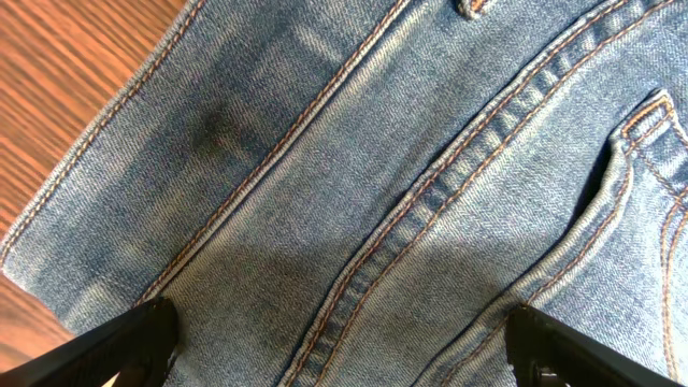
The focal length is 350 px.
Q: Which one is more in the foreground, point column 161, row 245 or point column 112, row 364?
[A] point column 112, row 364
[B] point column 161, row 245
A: A
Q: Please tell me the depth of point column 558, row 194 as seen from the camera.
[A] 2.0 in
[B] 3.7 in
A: B
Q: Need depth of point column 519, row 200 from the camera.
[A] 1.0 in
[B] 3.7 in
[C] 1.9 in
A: B
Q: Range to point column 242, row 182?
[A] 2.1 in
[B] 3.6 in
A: B
